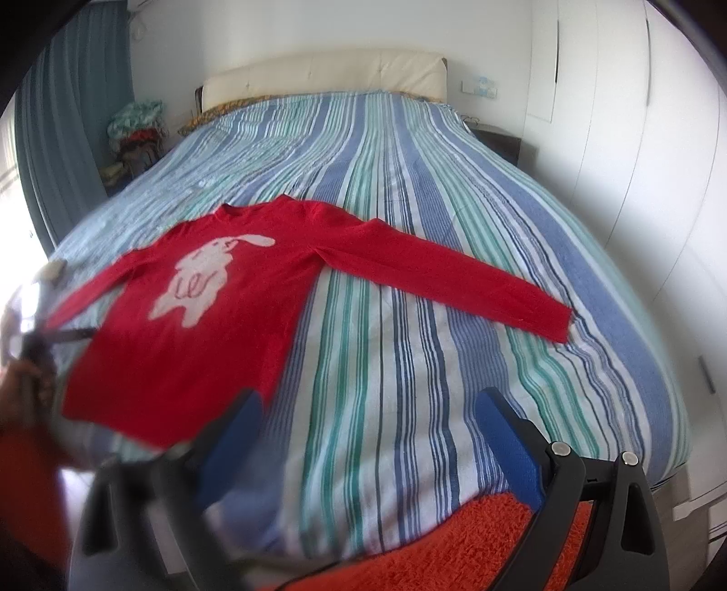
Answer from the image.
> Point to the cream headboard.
x=327, y=73
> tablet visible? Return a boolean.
false
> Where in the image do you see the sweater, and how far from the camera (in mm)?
x=255, y=291, 330 millimeters
